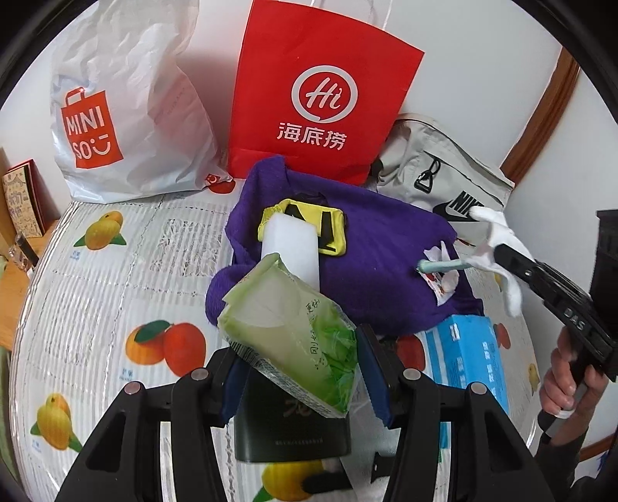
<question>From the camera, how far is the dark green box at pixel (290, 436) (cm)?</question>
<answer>Along the camera's viewing axis, the dark green box at pixel (290, 436) is 12.2 cm out.</answer>
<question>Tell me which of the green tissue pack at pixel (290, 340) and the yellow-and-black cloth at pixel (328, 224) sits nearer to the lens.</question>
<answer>Looking at the green tissue pack at pixel (290, 340) and the yellow-and-black cloth at pixel (328, 224), the camera sits closer to the green tissue pack.</answer>
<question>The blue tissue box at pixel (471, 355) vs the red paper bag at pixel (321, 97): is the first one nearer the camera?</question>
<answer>Yes.</answer>
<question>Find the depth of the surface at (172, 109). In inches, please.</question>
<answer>Looking through the camera, the surface at (172, 109) is about 7.1 in away.</answer>
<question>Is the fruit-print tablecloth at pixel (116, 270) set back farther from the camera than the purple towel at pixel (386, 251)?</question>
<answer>No.</answer>
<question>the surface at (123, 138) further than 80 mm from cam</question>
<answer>Yes.</answer>
